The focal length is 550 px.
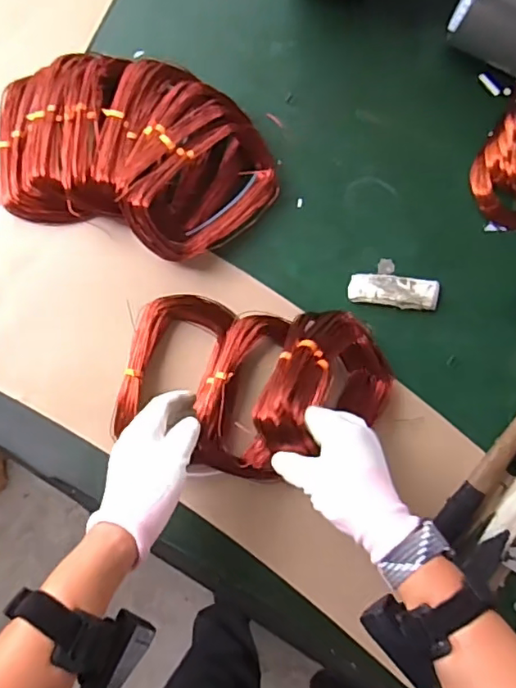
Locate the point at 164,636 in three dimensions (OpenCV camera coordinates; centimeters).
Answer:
(-22.5, 70.1, 132.2)

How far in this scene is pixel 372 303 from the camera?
2.081 feet

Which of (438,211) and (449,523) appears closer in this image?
(449,523)

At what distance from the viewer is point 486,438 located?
2.041ft

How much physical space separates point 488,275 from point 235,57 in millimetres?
407

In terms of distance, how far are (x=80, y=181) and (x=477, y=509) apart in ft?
1.83

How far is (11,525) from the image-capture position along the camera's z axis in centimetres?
130.0

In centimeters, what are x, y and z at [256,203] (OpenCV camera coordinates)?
(-0.1, -16.2, 63.6)

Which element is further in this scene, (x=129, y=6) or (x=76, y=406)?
(x=129, y=6)

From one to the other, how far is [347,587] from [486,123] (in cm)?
57.0

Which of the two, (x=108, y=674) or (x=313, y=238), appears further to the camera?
(x=313, y=238)

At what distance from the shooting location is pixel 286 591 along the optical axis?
0.60 meters

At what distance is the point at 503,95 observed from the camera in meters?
0.68

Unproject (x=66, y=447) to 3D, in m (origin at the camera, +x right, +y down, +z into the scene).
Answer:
(-0.207, 0.112, 0.596)

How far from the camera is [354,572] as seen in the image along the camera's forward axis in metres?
0.59

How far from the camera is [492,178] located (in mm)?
676

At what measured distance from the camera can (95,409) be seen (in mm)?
610

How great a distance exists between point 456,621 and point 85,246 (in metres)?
0.52

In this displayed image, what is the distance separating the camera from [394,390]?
2.017ft

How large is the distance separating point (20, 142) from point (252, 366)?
14.41 inches

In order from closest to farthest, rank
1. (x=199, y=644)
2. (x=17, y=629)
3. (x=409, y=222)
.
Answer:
1. (x=17, y=629)
2. (x=409, y=222)
3. (x=199, y=644)

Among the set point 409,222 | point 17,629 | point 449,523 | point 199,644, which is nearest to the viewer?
point 17,629

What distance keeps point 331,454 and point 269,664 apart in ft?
3.39
